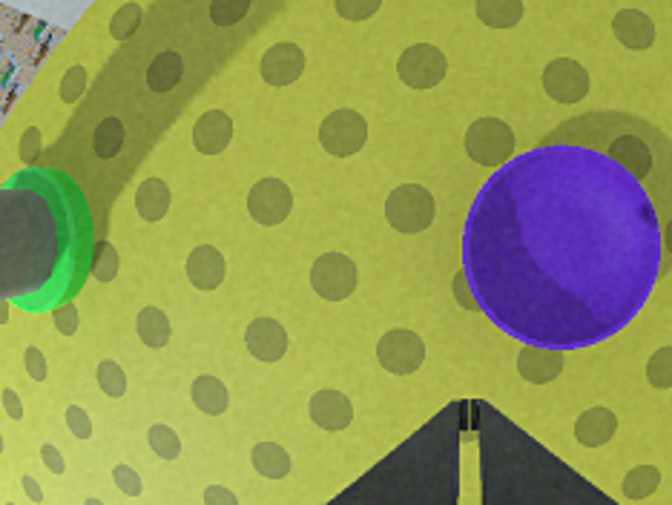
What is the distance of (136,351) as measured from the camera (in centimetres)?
28.6

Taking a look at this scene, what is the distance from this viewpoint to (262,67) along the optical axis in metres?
0.255

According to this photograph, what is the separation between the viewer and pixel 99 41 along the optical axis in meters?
0.277

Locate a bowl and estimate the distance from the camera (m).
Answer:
(561,248), 0.224 m

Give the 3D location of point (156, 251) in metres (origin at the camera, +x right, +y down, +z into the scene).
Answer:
(-0.104, -0.002, 0.276)

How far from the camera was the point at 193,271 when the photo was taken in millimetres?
272

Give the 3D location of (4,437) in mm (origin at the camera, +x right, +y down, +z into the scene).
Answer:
(-277, 135, 326)

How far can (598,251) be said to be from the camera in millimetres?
220

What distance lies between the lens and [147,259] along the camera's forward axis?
0.913 feet

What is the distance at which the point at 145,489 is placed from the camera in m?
0.296

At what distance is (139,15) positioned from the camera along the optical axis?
0.270 m
